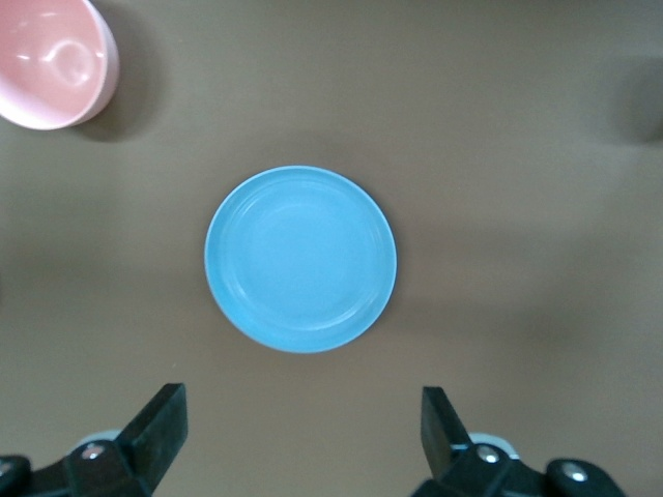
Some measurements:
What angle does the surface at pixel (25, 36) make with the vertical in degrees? 62°
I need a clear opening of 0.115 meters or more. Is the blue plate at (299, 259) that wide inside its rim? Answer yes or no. Yes
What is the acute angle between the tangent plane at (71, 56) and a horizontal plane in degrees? 6°
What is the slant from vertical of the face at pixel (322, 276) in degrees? 89°
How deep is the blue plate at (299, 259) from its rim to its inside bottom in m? 0.013 meters
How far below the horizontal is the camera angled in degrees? 77°
